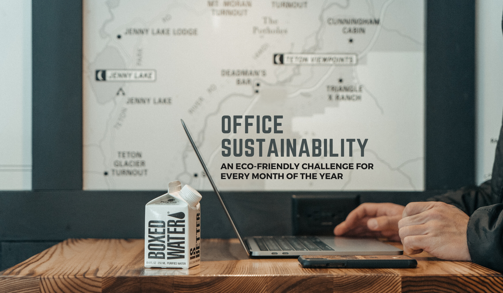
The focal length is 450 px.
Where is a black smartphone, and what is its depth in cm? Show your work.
Position in the image: (357, 261)
Edge pixels: (298, 261), (416, 261)
Apparent size = 416 − 298 = 118 px
Physical size ≈ 14.8 cm
Distance = focal length × physical size ÷ apparent size = 450 × 14.8 ÷ 118 = 56.4 cm
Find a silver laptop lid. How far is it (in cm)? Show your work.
Position in the image: (214, 187)
Edge pixels: (181, 119), (248, 255)
Apparent size = √((248 − 181)² + (255 − 119)²) = 152 px
Physical size ≈ 20.5 cm
Distance = focal length × physical size ÷ apparent size = 450 × 20.5 ÷ 152 = 60.7 cm
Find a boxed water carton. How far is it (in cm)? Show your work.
Position in the image: (173, 228)
Edge pixels: (168, 266), (179, 181)
Apparent size = √((179 − 168)² + (266 − 181)²) = 86 px
Physical size ≈ 10.6 cm
Distance = focal length × physical size ÷ apparent size = 450 × 10.6 ÷ 86 = 55.5 cm
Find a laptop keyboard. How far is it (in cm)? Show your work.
Position in the image: (291, 243)
Edge pixels: (255, 242), (332, 248)
Apparent size = √((332 − 255)² + (248 − 242)²) = 77 px
Physical size ≈ 11.9 cm
Distance = focal length × physical size ÷ apparent size = 450 × 11.9 ÷ 77 = 69.5 cm
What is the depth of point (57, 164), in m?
0.801
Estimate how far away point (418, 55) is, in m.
0.824
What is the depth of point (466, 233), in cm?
59.9
